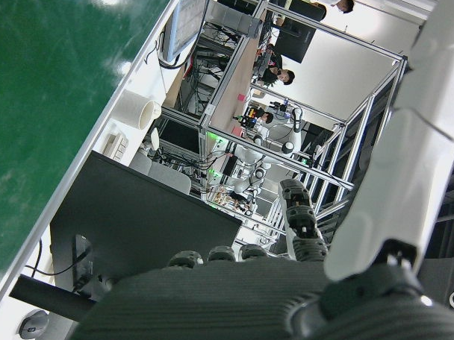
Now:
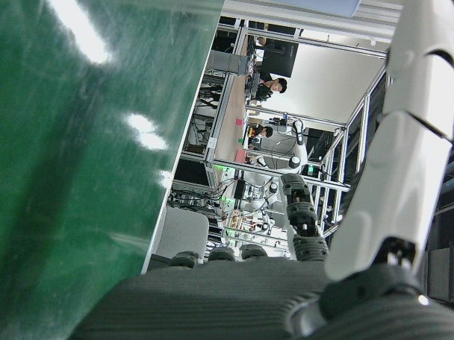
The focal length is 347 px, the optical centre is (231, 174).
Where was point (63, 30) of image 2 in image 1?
out of view
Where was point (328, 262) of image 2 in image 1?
on the gripper
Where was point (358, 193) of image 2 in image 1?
on the gripper
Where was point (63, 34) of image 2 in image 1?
out of view
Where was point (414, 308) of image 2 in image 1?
on the gripper
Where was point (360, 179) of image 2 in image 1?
on the gripper
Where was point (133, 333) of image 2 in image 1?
on the gripper
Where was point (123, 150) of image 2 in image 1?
out of view
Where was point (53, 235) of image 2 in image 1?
out of view
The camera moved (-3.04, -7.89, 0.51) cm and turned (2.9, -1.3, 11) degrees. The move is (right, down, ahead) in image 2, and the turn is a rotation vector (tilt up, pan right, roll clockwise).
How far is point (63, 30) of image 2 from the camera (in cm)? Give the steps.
Same point in image 1: out of view, so can't triangulate
Depth by eye ≈ 10.4 cm
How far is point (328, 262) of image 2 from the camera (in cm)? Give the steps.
Same point in image 1: it moves with the camera, so can't triangulate
Depth by eye ≈ 8.3 cm
